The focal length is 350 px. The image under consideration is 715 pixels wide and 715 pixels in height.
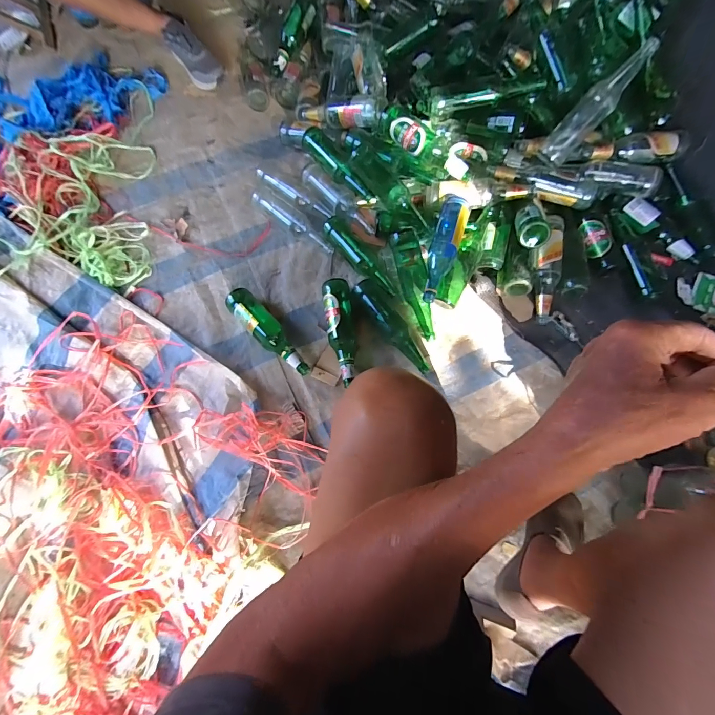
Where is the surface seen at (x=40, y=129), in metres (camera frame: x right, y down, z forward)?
(-1.001, -0.718, 1.094)

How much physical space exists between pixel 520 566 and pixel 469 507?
0.546m

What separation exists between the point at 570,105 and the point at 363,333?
0.788 meters

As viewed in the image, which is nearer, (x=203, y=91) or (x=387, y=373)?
(x=387, y=373)

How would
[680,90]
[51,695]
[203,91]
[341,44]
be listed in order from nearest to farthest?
1. [51,695]
2. [680,90]
3. [341,44]
4. [203,91]

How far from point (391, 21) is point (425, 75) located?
1.081 ft

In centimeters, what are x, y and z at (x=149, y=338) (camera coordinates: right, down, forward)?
(-53.4, -4.8, 89.1)

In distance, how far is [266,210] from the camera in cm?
96.8

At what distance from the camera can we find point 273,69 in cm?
118.1

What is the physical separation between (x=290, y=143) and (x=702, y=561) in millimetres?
1237

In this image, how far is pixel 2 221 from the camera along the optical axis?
3.187 feet

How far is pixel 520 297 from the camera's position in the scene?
903 mm

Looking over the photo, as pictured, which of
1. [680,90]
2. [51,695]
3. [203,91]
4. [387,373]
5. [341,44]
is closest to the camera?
[387,373]

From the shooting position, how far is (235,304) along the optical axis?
0.845 metres

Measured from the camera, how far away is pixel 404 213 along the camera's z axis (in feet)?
2.898

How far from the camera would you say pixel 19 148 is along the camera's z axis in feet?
3.421

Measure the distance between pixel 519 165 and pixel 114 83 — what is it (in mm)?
1367

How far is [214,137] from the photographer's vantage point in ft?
3.731

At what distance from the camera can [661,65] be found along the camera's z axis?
90.7cm

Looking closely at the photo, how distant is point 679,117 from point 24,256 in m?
1.786

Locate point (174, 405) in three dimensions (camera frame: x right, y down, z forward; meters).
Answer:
(-0.439, 0.115, 0.830)

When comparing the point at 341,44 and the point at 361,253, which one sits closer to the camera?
the point at 361,253

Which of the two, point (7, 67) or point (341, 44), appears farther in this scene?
point (7, 67)
